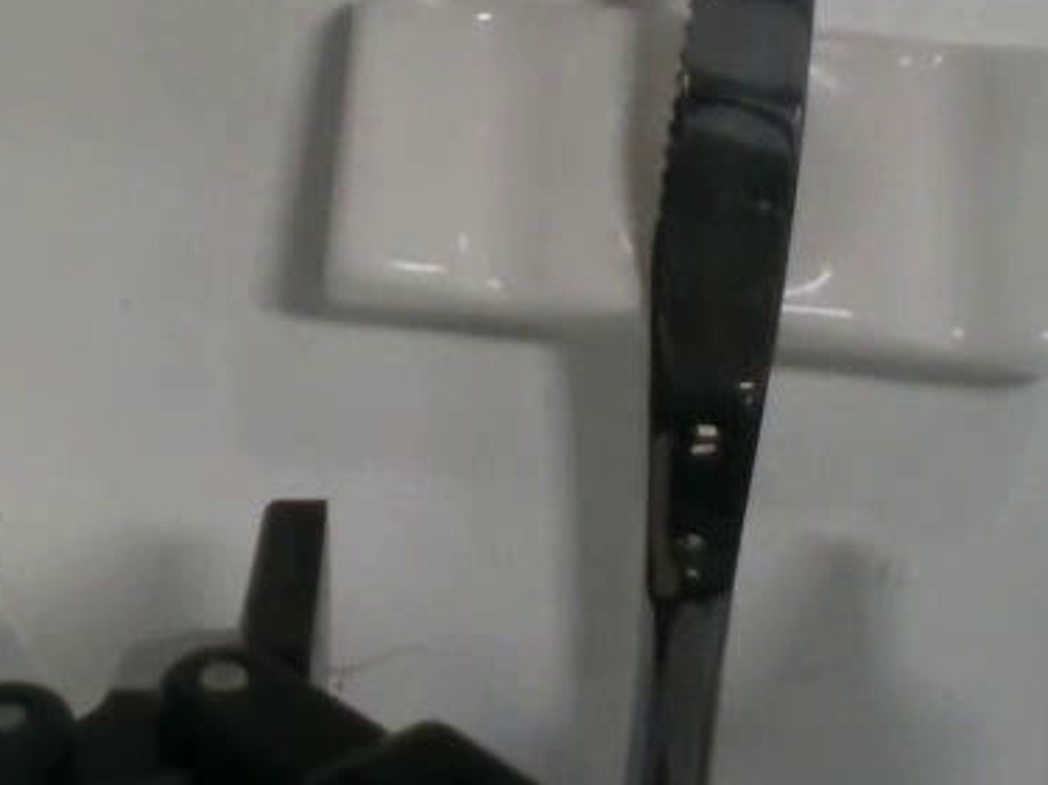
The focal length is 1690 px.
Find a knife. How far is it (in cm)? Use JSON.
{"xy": [747, 54], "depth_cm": 20.3}
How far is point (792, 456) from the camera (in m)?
0.222
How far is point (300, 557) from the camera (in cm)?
16.1
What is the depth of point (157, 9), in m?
0.220
